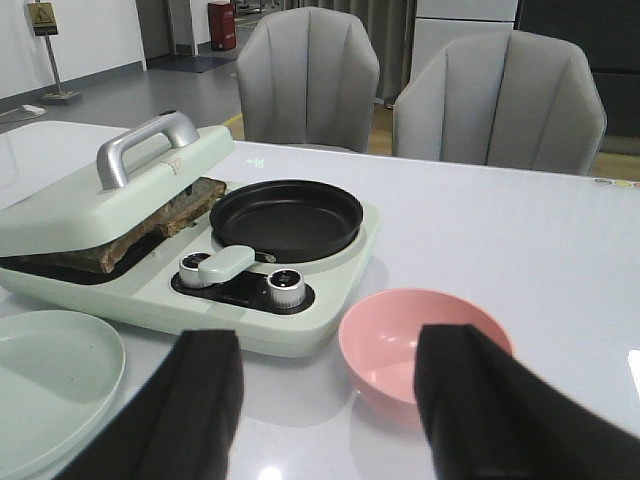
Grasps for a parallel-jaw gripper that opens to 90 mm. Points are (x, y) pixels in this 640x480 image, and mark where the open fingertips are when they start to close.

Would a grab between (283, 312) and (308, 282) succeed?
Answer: Yes

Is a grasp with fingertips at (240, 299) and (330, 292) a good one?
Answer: No

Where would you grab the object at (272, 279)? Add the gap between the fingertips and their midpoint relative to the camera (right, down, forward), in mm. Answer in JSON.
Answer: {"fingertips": [[256, 298], [313, 289]], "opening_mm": 50, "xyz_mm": [-27, 56, 424]}

